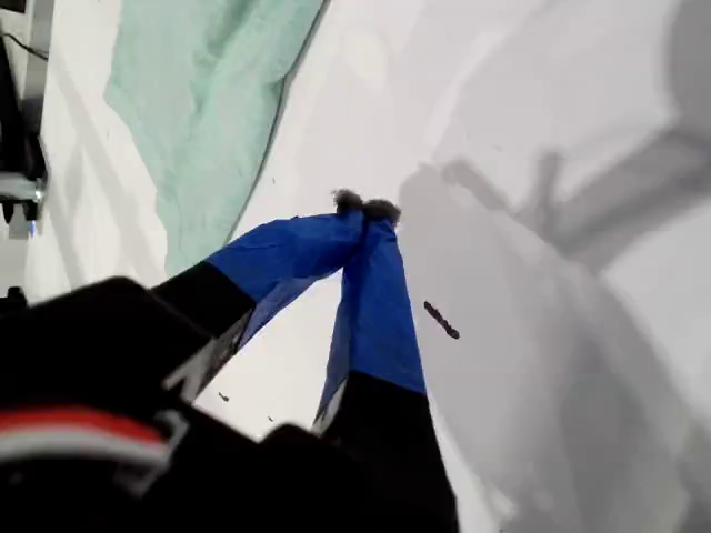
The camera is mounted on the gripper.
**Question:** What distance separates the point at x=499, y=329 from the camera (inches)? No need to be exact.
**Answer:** Somewhere near 7 in.

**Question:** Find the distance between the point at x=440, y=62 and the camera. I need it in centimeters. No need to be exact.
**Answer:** Estimated at 17 cm.

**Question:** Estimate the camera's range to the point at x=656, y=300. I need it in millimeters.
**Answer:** About 133 mm from the camera.

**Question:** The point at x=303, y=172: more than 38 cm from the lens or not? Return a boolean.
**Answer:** False

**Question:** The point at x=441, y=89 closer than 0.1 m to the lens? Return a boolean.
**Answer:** False

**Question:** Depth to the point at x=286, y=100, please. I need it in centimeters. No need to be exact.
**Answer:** The camera is 23 cm from the point at x=286, y=100.

